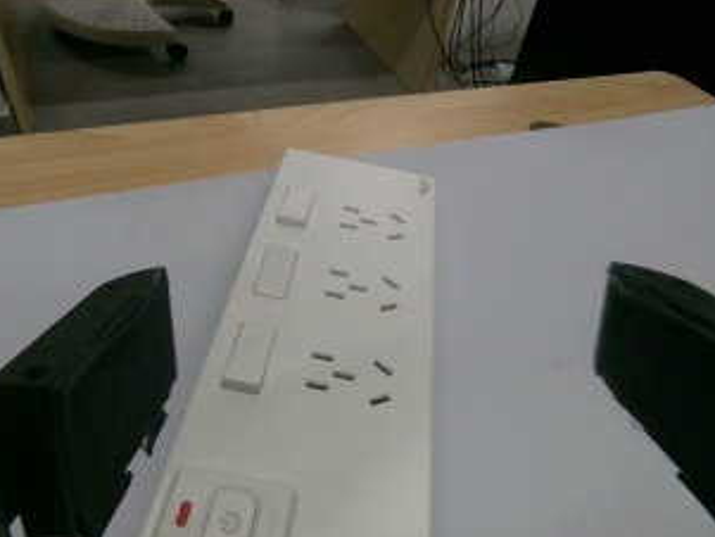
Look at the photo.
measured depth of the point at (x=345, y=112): 16.2 inches.
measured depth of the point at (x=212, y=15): 74.8 inches.
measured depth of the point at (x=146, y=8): 62.5 inches.
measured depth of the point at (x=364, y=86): 67.6 inches.
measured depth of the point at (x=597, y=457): 8.6 inches.
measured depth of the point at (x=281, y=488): 6.3 inches.
